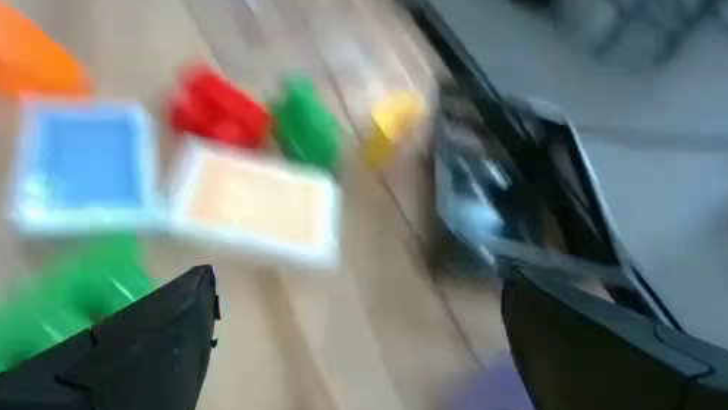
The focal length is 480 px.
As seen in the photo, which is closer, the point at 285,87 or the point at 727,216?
the point at 285,87

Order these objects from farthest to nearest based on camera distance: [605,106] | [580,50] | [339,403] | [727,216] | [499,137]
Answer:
[580,50]
[605,106]
[727,216]
[499,137]
[339,403]

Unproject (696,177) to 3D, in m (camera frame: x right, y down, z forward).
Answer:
(1.528, -0.128, 2.322)

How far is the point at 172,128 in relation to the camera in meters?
0.304

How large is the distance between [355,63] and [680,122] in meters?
2.820

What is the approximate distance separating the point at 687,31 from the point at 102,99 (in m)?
3.680

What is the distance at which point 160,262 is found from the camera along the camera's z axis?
0.242 metres

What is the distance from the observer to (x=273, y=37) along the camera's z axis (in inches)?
16.45

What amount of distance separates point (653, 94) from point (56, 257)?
3.221 m

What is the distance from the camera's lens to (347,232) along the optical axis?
0.302 m

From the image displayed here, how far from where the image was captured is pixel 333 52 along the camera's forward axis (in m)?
0.435

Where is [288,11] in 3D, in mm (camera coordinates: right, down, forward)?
(-74, -188, 458)

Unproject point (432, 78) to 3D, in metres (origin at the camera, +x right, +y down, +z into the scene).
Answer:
(0.064, -0.121, 0.462)

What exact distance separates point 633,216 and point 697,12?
6.302 feet

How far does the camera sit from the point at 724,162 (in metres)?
2.524

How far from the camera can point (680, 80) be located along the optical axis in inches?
122.38

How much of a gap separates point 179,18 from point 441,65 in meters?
0.251

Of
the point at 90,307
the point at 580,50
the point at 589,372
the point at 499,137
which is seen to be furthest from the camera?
the point at 580,50

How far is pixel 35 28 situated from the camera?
276 mm

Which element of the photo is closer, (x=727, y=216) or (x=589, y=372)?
(x=589, y=372)

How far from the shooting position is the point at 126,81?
32.0cm

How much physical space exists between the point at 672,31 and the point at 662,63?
0.646ft

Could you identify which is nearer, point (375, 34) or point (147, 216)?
point (147, 216)
